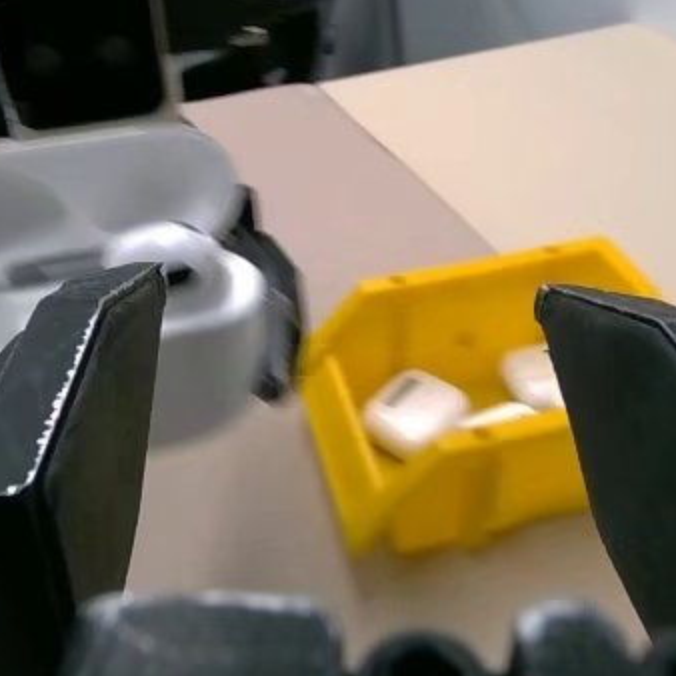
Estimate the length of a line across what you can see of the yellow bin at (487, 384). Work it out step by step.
True size ≈ 12.3 cm
Edges: (464, 264), (514, 524)
Apparent size = √((514 - 464)² + (524 - 264)²) = 265 px
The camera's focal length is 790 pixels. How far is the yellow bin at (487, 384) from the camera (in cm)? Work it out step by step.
Distance = focal length · true size / apparent size = 790 · 12.3 / 265 = 36.7 cm
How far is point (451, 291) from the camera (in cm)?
39.3
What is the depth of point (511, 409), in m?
0.384
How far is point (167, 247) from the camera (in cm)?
15.6
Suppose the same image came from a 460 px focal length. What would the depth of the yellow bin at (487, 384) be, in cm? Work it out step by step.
Distance = focal length · true size / apparent size = 460 · 12.3 / 265 = 21.4 cm
